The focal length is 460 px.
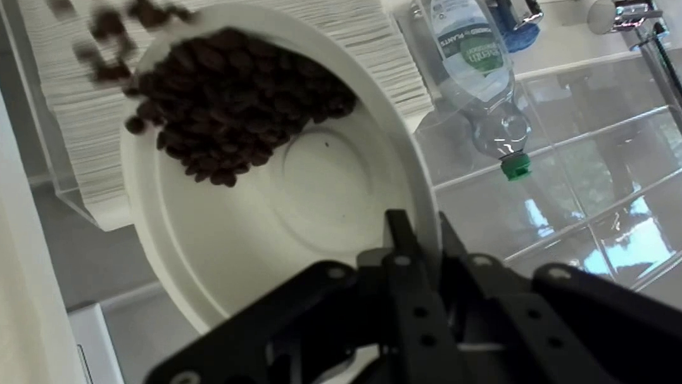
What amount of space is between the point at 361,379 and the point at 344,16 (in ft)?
0.989

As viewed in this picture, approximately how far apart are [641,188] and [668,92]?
0.150 m

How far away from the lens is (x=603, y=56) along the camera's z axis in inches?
27.90

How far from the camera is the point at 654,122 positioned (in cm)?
77.4

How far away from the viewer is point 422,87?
34.3 centimetres

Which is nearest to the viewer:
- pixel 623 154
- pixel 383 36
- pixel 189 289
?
pixel 189 289

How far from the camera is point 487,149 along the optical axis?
52.0cm

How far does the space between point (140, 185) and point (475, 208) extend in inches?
16.65

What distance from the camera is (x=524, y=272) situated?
22.33 inches

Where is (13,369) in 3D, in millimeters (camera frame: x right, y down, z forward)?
(-130, 70, 181)

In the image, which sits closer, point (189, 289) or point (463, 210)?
point (189, 289)

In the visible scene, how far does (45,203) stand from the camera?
13.53 inches

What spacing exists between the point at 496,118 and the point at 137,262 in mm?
383

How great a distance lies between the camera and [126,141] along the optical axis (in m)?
0.197

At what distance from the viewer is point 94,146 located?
27.0cm

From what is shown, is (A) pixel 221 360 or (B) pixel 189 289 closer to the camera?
(A) pixel 221 360

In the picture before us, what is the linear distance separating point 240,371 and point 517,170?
0.476 m

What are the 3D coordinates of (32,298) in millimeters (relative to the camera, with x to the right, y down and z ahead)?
(-131, 45, 195)

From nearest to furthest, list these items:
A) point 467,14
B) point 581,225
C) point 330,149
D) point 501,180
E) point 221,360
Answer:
point 221,360 < point 330,149 < point 467,14 < point 501,180 < point 581,225

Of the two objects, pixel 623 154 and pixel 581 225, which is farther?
pixel 623 154

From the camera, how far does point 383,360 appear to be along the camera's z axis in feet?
0.307

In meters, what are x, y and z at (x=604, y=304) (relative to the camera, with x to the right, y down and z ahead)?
(0.061, 0.026, 0.109)

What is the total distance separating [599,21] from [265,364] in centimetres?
74.7
